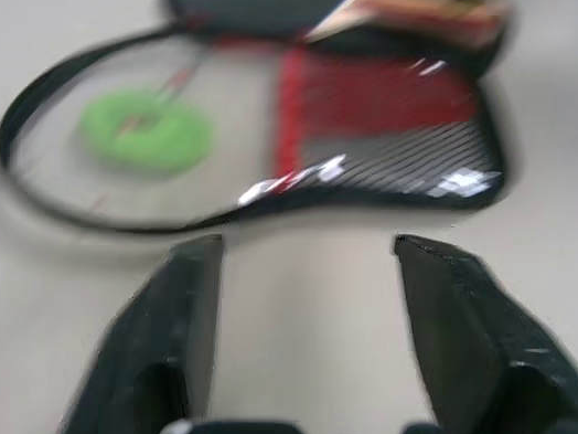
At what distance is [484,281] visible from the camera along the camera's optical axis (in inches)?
3.02

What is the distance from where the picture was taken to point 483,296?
73mm

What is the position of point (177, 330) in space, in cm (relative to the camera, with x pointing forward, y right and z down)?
(6.5, -1.7, 1.7)

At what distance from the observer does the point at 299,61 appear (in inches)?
10.84

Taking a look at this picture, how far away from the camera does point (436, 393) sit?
0.081m

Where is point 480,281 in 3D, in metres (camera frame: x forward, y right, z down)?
(0.077, 0.033, 0.011)

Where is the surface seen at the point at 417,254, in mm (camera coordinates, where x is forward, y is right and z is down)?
(97, 28, 8)

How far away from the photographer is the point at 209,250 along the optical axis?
0.088 m

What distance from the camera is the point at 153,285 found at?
74 mm

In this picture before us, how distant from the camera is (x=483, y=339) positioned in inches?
2.63

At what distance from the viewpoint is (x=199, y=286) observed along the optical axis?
75 mm

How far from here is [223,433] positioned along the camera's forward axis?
0.056 meters
